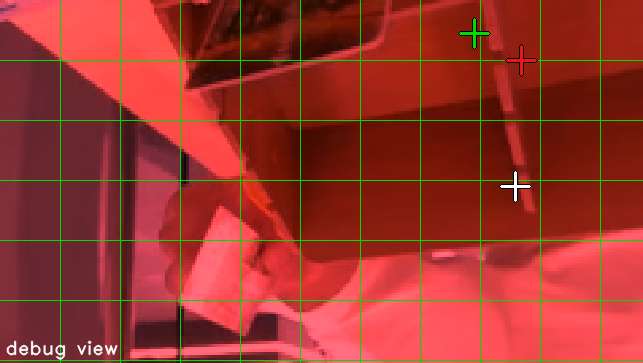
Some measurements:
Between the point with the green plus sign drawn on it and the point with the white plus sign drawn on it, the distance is 5.7 centimetres.
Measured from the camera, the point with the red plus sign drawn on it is 29.7 centimetres away.
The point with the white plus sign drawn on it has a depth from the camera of 29.4 centimetres.
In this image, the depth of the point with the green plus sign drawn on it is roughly 28.6 centimetres.
